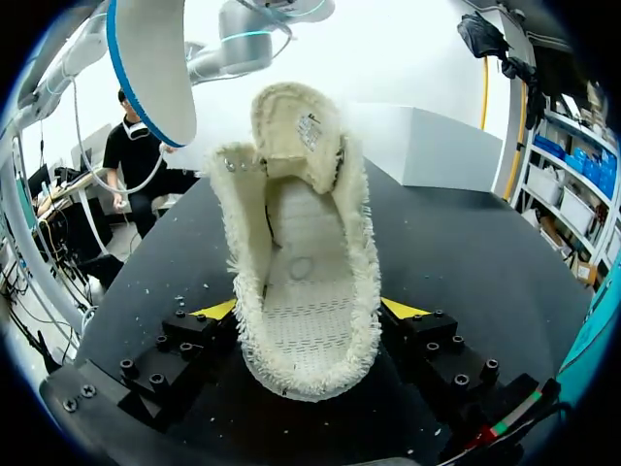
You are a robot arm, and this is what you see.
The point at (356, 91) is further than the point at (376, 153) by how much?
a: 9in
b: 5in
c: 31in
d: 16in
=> c
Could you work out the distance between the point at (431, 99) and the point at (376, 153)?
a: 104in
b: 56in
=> b
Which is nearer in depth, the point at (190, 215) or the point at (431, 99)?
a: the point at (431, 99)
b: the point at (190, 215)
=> b
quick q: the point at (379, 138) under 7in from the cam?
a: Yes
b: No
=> b
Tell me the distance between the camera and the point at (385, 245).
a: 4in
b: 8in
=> b
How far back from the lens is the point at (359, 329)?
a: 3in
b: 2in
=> a
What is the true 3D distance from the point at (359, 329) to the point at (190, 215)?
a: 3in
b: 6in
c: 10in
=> c
